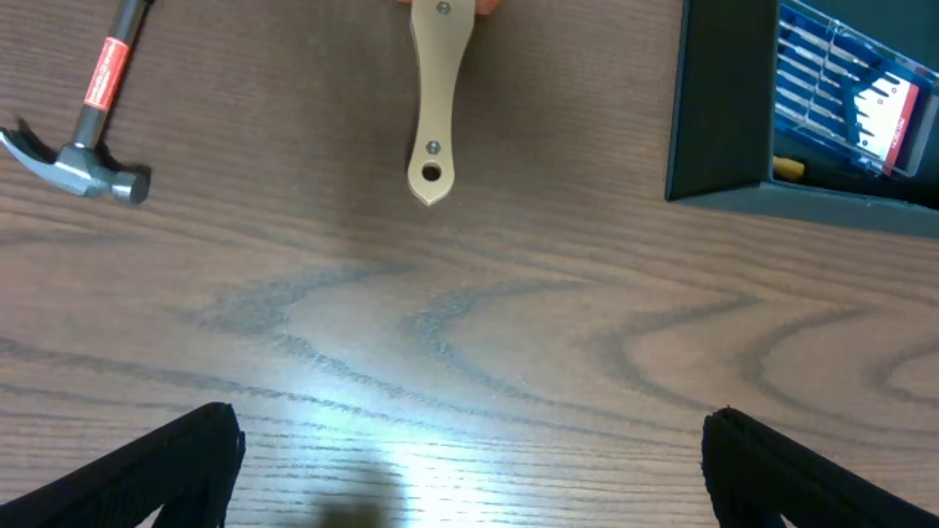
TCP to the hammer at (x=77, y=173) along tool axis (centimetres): 15
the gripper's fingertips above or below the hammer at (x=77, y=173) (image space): below
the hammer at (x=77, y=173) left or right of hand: left
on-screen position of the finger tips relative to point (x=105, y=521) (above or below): above
